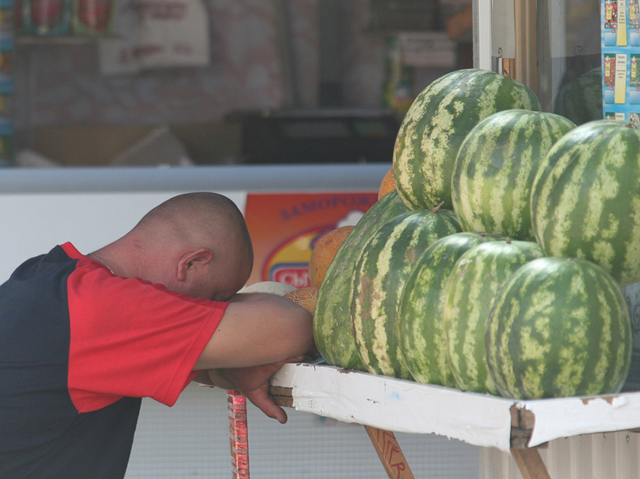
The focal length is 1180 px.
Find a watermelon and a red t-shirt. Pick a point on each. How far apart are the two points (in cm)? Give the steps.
Watermelon: at (341, 287), depth ~ 210.8 cm
Red t-shirt: at (130, 337), depth ~ 213.5 cm
Gap across the image ~ 39.2 cm
Depth gap = 213.5 - 210.8 = 2.7 cm
Distance = sqrt(gap across the image**2 + depth gap**2) = sqrt(39.2**2 + 2.7**2) = 39.3 cm
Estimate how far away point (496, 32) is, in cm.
250.1
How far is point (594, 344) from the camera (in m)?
1.697
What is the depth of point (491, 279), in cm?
177.9
